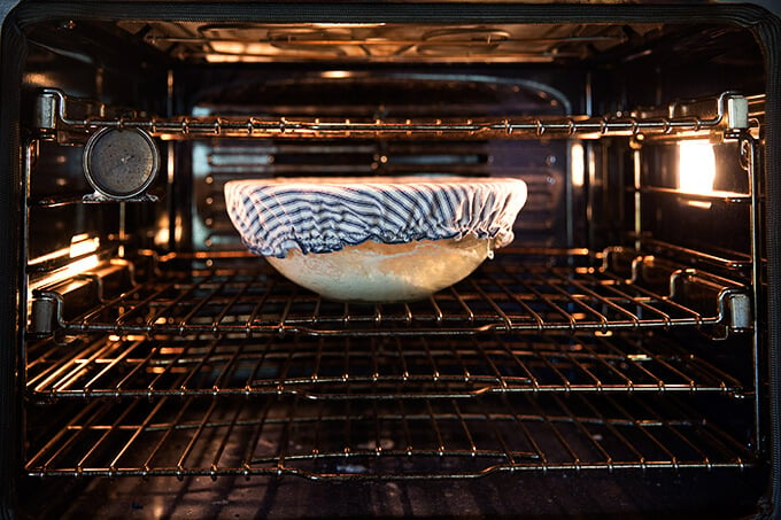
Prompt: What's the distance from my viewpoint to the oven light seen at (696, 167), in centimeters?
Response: 95.4 cm

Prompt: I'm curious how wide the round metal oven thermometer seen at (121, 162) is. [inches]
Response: 2.2 in

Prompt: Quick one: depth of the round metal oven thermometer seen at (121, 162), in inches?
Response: 33.3 in

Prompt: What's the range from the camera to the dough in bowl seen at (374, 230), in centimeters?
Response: 81.0 cm

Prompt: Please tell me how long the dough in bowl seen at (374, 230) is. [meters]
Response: 0.210 m

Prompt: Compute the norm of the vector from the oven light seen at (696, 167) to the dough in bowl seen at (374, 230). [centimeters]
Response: 32.5 cm

